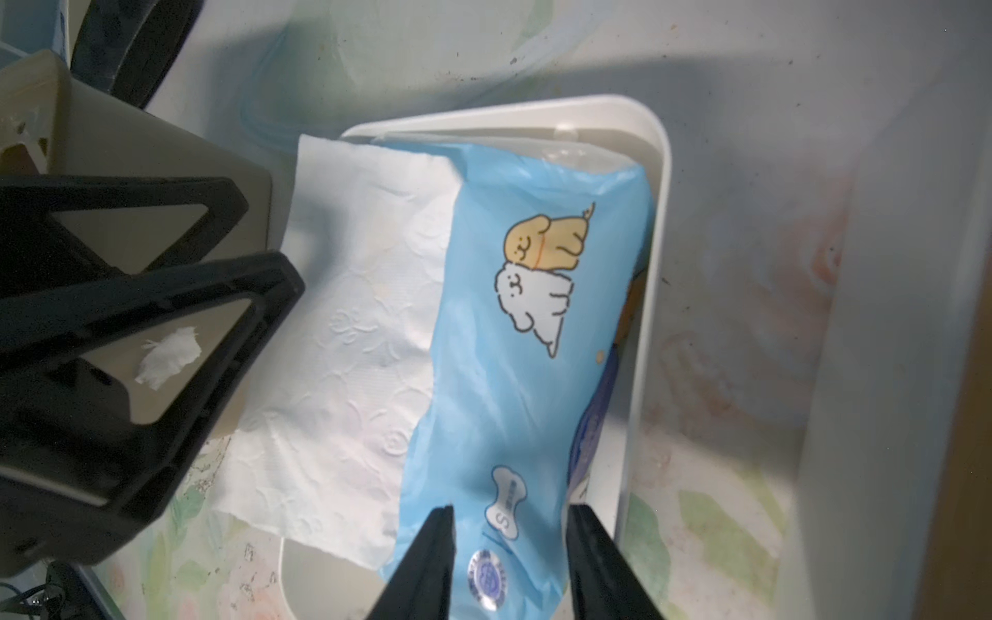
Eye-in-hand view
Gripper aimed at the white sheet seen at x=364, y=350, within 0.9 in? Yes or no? no
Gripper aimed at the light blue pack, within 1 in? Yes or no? no
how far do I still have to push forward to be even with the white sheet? roughly 1.7 in
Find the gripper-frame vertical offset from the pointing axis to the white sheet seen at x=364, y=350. 0.9 in up
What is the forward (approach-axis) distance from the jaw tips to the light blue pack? roughly 1.1 in
